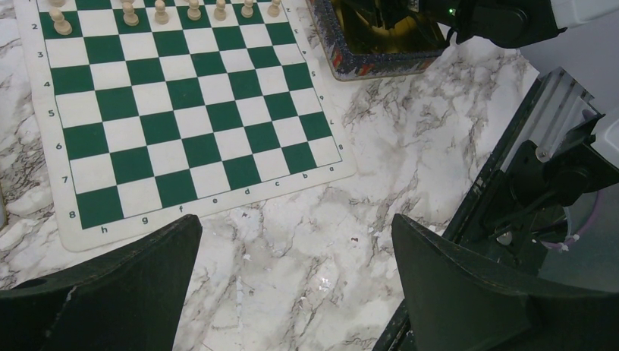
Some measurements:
The distance between the lens and the point at (348, 169) is 43 cm.
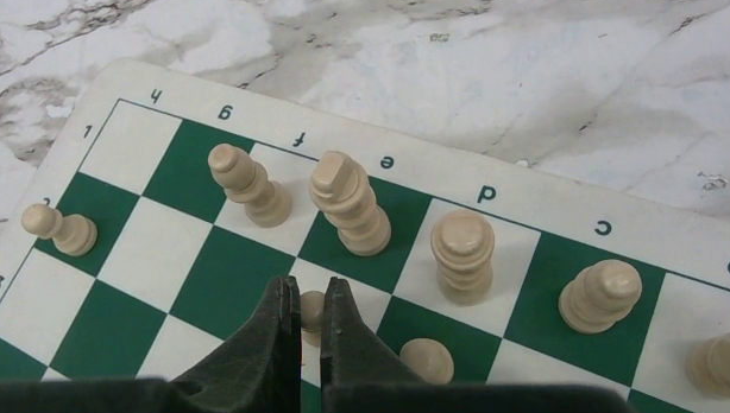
The distance between the lens and the point at (586, 332) is 15 cm.
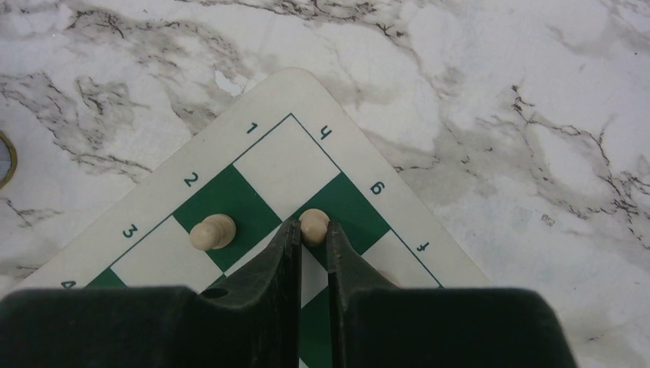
The distance between the lens and the point at (345, 67) is 17 cm.
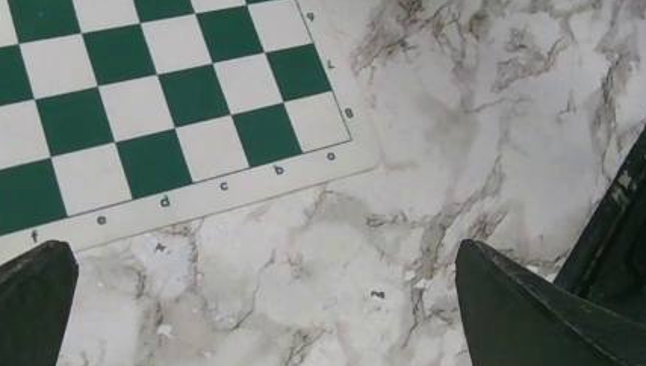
The distance between the lens and the point at (377, 77) is 46 cm.
